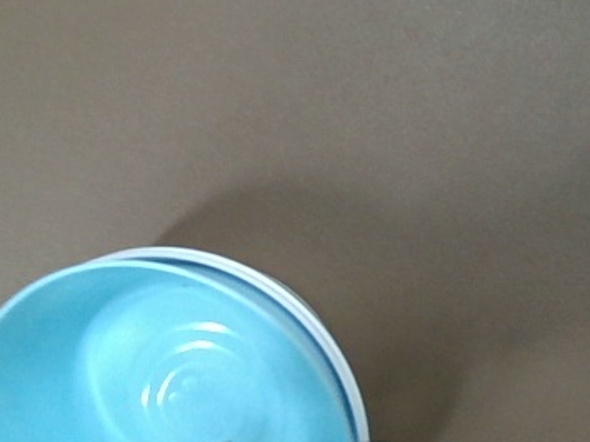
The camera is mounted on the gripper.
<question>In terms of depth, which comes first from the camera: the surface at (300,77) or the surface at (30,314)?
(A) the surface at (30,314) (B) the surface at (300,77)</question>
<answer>A</answer>
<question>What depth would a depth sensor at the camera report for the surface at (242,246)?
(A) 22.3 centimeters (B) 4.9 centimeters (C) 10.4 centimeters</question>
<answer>A</answer>
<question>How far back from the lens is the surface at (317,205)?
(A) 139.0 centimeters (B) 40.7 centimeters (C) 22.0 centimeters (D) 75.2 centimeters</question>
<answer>C</answer>
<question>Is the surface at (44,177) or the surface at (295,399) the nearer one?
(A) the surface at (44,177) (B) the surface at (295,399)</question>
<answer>B</answer>
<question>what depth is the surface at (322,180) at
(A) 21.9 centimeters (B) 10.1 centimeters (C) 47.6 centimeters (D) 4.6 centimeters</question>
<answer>A</answer>
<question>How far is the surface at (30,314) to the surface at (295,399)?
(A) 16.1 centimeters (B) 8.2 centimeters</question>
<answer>B</answer>
